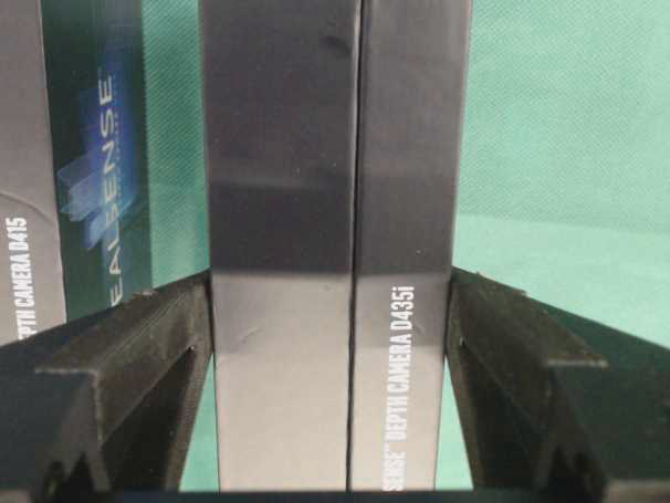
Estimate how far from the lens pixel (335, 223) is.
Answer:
0.131 m
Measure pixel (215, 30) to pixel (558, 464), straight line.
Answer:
0.084 m
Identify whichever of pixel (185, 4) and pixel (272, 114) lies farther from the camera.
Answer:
pixel (185, 4)
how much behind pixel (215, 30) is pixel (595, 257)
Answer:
0.156 m
